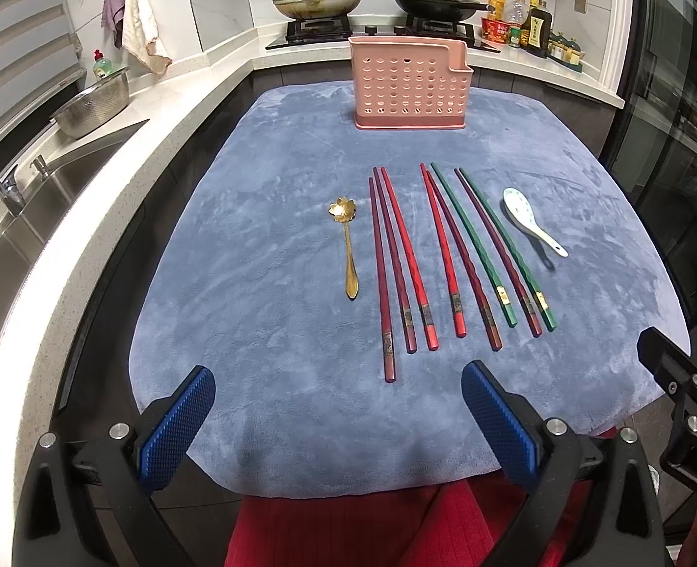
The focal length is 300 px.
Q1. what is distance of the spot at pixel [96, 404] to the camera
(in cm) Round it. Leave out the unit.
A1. 23

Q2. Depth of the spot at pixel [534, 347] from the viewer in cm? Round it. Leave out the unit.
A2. 23

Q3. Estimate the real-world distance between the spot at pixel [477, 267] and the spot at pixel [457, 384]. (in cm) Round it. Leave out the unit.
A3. 12

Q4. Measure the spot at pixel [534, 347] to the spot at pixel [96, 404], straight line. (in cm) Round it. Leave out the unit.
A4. 46

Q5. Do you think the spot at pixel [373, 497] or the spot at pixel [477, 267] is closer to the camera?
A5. spot at pixel [373, 497]

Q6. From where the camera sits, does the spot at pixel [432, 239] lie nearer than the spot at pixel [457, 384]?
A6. No

